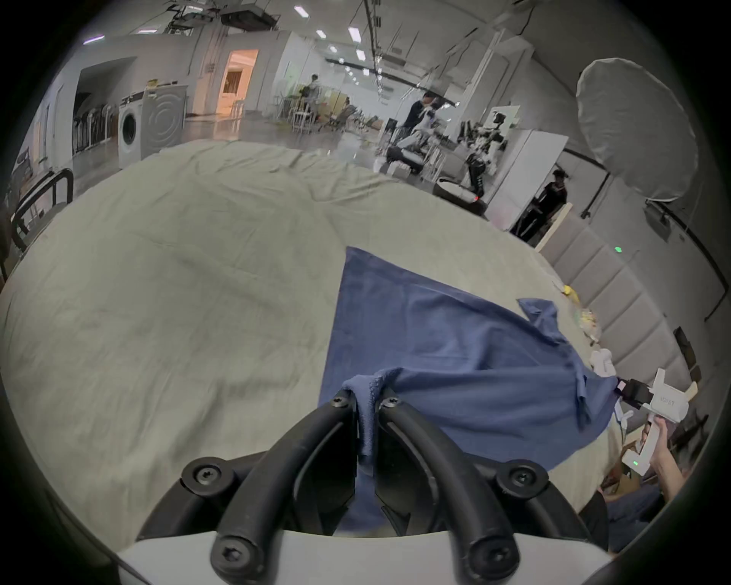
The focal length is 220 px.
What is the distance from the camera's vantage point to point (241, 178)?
1.407ft

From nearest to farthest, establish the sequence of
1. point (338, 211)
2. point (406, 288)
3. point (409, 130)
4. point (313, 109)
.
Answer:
point (406, 288), point (338, 211), point (409, 130), point (313, 109)

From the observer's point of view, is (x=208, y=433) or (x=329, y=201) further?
(x=329, y=201)

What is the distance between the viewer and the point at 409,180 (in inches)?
120.06

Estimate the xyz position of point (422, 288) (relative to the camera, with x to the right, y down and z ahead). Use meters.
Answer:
(0.090, -0.007, 0.338)

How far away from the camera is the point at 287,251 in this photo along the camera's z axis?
0.992 ft

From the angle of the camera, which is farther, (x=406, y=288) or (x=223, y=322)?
(x=406, y=288)

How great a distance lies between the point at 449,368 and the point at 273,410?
0.661ft

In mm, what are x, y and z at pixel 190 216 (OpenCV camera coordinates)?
(-310, -135, 284)

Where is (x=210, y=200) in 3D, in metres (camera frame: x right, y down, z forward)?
(-0.308, -0.185, 0.332)

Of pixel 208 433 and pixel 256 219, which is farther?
pixel 256 219

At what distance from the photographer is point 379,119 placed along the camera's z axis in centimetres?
496.4

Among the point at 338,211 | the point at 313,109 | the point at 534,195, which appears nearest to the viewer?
the point at 338,211

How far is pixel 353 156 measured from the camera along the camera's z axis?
128.93 inches

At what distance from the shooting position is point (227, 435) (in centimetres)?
13.2

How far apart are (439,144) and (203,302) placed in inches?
163.48

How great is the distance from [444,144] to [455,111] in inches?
100.30

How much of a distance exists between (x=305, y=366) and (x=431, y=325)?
0.584 feet

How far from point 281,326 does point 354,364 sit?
88mm

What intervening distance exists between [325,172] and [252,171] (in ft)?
0.745

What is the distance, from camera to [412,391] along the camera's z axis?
0.195 meters

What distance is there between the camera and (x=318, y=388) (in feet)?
0.621

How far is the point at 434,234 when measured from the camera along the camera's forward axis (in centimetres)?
54.0
